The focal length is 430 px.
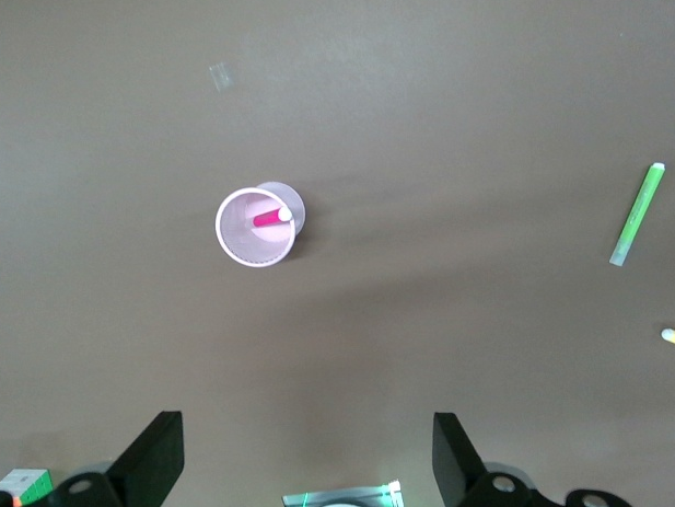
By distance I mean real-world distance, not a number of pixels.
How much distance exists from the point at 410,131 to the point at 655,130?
11.38 inches

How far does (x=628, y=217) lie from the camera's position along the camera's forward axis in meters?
0.52

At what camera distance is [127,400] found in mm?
660

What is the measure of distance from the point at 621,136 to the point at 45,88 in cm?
72.0

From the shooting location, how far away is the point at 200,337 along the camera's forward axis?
2.036 ft

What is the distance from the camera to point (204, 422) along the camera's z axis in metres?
0.66

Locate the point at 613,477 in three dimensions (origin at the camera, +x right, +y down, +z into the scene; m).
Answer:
(0.417, 0.340, 0.631)

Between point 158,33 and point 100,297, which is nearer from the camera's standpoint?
point 158,33

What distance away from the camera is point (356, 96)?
20.38 inches

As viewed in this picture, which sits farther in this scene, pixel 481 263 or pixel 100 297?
pixel 100 297

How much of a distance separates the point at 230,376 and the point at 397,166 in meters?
0.39

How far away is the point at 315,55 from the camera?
0.51 m

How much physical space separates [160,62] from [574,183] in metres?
0.54

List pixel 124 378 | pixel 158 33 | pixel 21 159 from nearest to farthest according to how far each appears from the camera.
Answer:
pixel 158 33 → pixel 21 159 → pixel 124 378

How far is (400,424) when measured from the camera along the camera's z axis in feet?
2.08

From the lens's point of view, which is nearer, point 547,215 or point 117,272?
point 547,215

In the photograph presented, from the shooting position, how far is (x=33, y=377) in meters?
0.66

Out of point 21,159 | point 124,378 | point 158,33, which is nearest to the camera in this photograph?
point 158,33

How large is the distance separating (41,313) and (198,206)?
1.007 ft

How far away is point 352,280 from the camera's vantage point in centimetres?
58.0

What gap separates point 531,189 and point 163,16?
49.6 cm

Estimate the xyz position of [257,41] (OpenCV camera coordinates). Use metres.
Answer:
(-0.096, -0.254, 0.508)

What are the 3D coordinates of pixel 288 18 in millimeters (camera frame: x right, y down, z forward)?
(-58, -277, 500)
